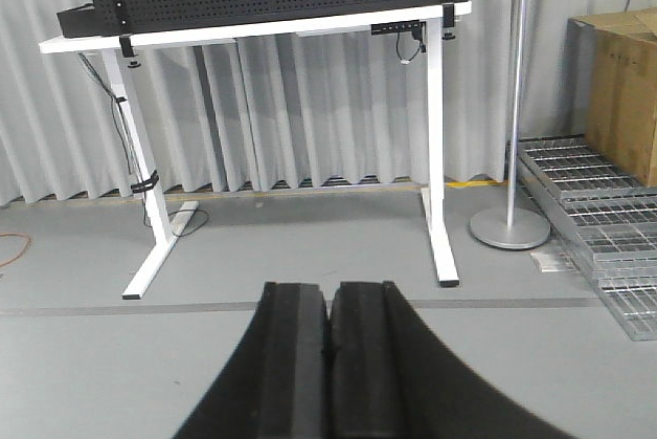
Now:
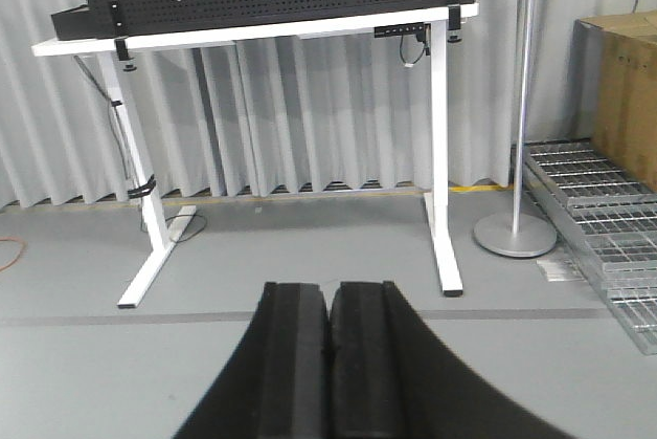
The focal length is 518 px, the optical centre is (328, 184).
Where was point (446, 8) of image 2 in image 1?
[440, 7]
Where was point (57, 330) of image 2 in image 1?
[63, 320]
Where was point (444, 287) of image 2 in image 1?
[440, 278]
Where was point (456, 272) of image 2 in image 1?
[452, 264]
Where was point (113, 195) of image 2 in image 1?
[117, 190]
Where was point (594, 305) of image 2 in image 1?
[586, 294]
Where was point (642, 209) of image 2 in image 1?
[633, 201]
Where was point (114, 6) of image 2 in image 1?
[118, 5]
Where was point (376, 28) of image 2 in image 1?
[372, 26]
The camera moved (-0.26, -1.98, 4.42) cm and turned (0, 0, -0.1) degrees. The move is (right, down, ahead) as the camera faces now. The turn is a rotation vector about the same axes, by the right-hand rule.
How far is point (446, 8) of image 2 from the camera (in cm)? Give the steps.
In image 1: (440, 7)
Lens distortion: small
With the camera's turn undone = (440, 7) rotated by (0, 0, 0.1) degrees = (440, 7)
Shift in x = 440 − 446 = -6 px, too small to triangulate
Depth by eye ≈ 129.0 cm
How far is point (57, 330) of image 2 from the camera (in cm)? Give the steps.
In image 1: (63, 320)
Lens distortion: small
With the camera's turn undone = (63, 320) rotated by (0, 0, 0.1) degrees = (63, 320)
Shift in y = 320 − 330 = -10 px
Pixels from centre = 320 − 184 = 136 px
Depth = (focal length × move down − pixels from centre × move ahead) ÷ shift = (518 × (-1.98) − 136 × 4.42) ÷ (-10) = (-1025.64 − 601.12) ÷ (-10) = -1626.76 ÷ (-10) = 162.7 cm
